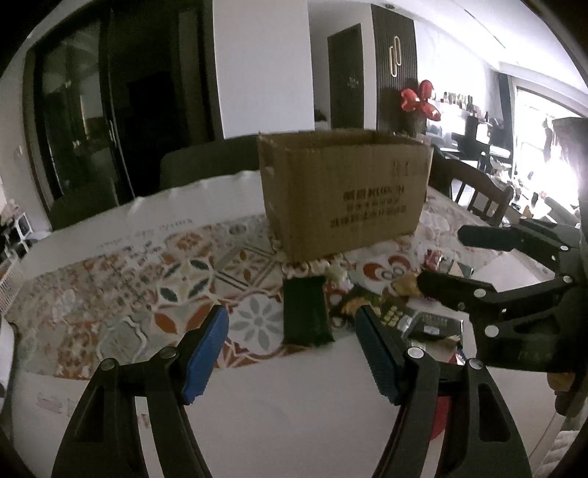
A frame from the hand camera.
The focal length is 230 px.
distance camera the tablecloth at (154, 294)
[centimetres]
26.9
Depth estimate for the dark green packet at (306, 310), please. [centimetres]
23.1
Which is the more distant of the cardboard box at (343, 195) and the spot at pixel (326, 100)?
spot at pixel (326, 100)
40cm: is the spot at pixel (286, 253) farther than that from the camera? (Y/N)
N
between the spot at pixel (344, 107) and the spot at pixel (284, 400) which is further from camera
spot at pixel (344, 107)
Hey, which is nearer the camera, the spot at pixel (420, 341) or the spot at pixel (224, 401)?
spot at pixel (224, 401)
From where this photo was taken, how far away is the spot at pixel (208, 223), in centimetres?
41.5
